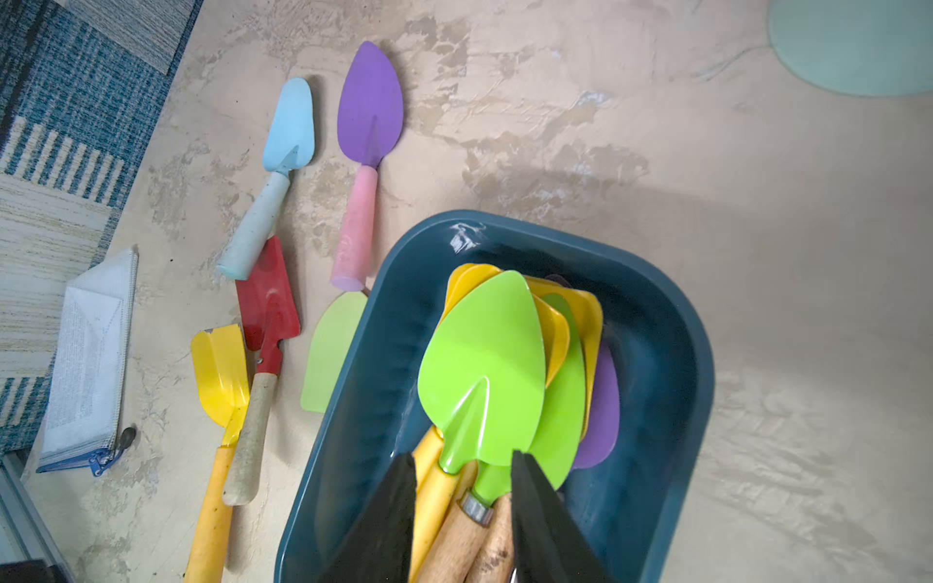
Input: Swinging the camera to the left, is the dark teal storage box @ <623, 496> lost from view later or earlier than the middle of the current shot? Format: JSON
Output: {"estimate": "earlier"}
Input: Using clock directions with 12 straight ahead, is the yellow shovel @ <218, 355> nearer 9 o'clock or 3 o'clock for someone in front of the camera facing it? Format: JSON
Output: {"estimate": "3 o'clock"}
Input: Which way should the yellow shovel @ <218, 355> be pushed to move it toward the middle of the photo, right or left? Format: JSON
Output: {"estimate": "right"}
